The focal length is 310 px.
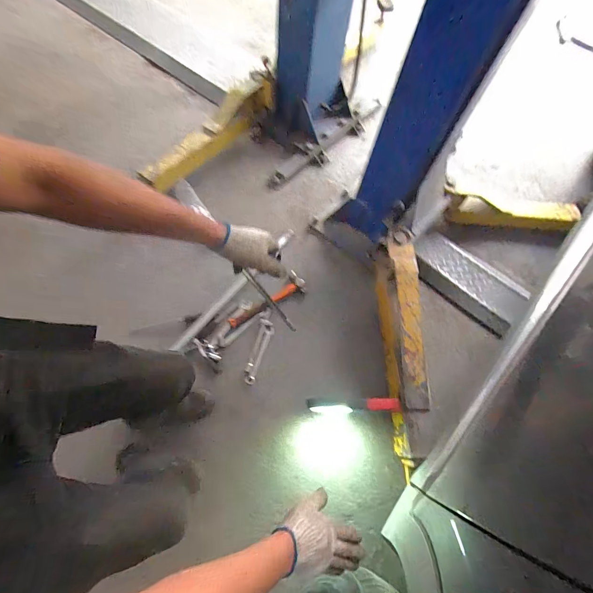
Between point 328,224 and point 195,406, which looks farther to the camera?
point 328,224

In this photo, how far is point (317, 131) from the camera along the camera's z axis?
1523mm

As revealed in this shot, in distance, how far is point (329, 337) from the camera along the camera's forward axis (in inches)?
45.09

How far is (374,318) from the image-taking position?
3.688ft

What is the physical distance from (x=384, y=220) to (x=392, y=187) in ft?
0.390

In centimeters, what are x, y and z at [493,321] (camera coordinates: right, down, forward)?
(77.5, 10.0, 122.9)

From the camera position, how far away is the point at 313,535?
472mm

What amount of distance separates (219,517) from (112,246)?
0.921m

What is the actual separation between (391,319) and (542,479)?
1.899 ft

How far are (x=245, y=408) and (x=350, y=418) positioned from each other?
0.350 m

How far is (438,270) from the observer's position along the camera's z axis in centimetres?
133.0

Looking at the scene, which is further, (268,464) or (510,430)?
(268,464)

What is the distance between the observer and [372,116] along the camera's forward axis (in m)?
1.807

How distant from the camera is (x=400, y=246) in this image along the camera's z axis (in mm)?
1155

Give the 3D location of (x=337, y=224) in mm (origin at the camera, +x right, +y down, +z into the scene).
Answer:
(169, -299, 1308)

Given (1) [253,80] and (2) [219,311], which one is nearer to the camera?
(2) [219,311]

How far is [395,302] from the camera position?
1.103 m

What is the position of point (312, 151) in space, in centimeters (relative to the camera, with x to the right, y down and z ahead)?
(7.7, -70.5, 153.1)

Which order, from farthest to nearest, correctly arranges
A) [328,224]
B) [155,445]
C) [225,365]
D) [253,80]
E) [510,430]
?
[253,80] > [328,224] > [225,365] > [155,445] > [510,430]

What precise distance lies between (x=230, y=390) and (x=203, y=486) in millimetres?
282

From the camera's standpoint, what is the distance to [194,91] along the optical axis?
169.8cm

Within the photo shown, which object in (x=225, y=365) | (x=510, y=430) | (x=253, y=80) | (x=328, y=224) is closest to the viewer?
(x=510, y=430)

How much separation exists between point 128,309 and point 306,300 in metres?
0.644
